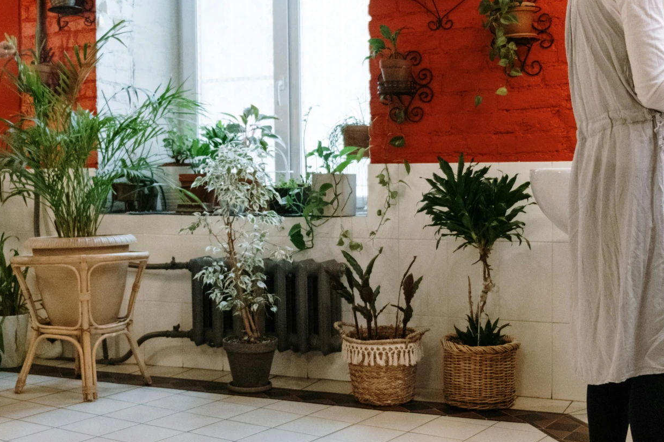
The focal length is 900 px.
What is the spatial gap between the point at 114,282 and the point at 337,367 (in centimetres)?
104

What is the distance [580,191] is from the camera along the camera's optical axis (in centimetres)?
200

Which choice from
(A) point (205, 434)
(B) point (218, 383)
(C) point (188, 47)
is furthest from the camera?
(C) point (188, 47)

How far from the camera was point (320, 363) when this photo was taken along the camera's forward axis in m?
3.98

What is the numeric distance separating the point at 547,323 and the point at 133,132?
1863 mm

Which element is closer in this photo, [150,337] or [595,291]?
[595,291]

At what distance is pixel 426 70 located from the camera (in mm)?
3754

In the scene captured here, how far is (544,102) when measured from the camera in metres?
3.56

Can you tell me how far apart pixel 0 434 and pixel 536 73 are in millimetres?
2404

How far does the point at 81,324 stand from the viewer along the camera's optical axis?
3511 millimetres

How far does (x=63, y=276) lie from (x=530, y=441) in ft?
6.17

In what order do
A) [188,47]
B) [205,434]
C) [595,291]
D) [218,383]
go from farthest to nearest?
1. [188,47]
2. [218,383]
3. [205,434]
4. [595,291]

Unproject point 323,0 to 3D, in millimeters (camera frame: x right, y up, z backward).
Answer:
(-43, 1102, -4447)

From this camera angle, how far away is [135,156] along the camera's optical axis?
14.9ft

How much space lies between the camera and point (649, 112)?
6.21 ft

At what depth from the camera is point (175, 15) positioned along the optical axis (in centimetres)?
482

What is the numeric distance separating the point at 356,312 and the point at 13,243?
1.91 meters

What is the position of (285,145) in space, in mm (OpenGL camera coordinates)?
(-237, 384, -4518)

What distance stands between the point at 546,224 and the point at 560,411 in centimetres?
71

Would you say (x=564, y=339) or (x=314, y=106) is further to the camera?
(x=314, y=106)

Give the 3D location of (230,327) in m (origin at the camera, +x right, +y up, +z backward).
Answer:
(-0.45, -0.47, -3.99)

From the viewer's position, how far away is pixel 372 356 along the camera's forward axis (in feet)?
11.2

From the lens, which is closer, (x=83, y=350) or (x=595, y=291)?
(x=595, y=291)
